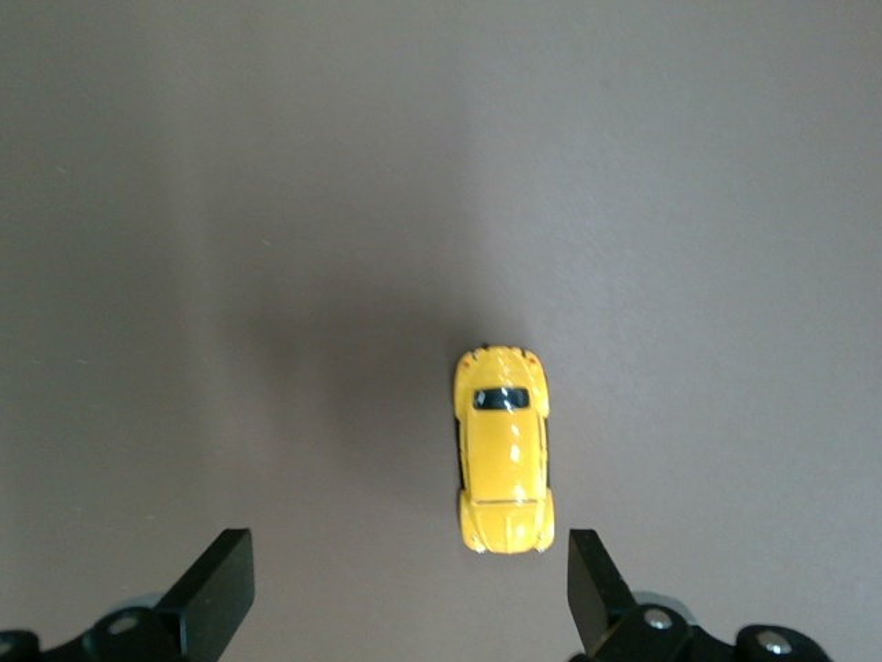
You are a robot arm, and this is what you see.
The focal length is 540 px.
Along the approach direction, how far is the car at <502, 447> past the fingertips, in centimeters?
9 centimeters.

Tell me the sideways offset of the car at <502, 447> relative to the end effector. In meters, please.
Right 0.04 meters.

